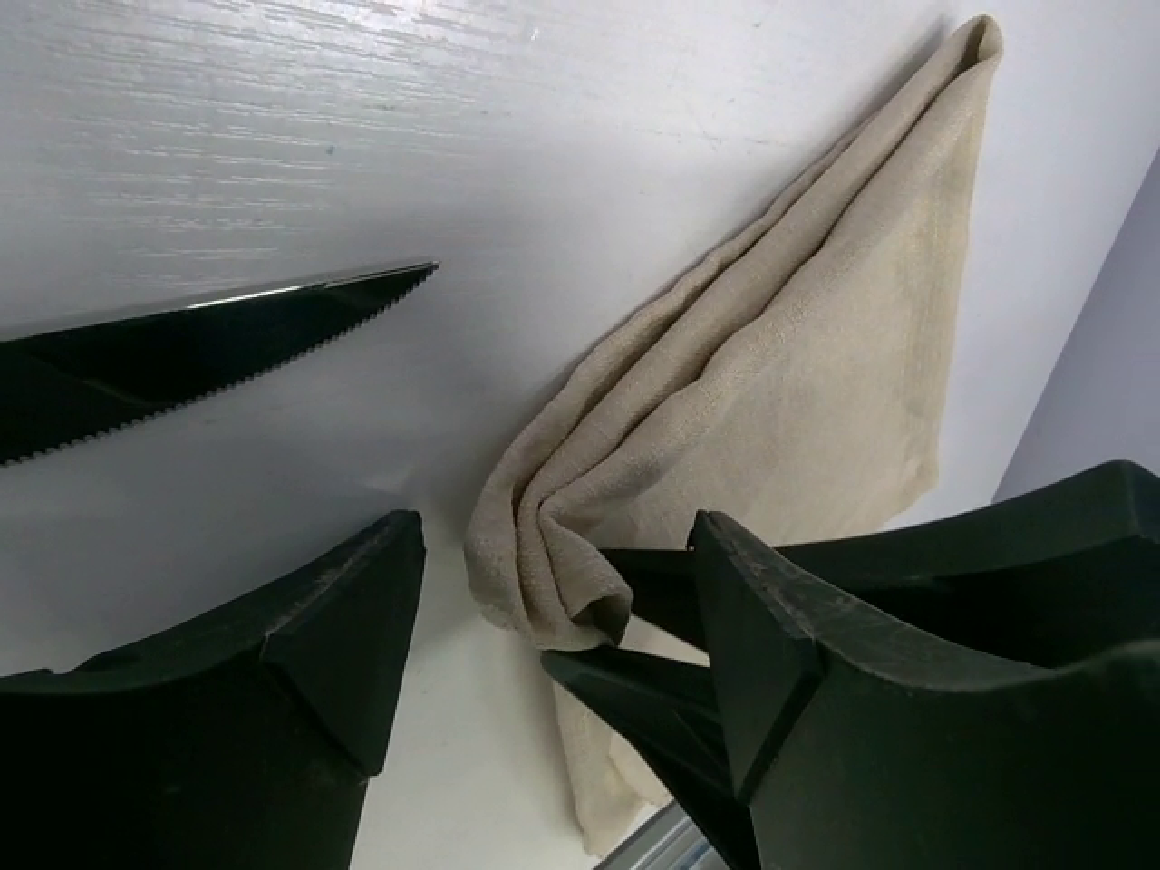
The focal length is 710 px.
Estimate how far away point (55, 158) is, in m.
0.08
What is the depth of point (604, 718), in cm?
17.0
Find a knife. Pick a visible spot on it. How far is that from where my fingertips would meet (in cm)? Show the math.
Where the fingertips would meet: pixel (557, 522), depth ≈ 14.9 cm
Knife: pixel (82, 379), depth ≈ 9.5 cm
Ahead = object depth - fingertip depth = 9.5 - 14.9 = -5.4 cm
Right of the fingertips ≈ -6.2 cm
Down from the fingertips ≈ -2.5 cm
Total distance = √(ahead² + right² + down²) = √((-5.4)² + (-6.2)² + (-2.5)²) = 8.6 cm
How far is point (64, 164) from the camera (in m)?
0.09
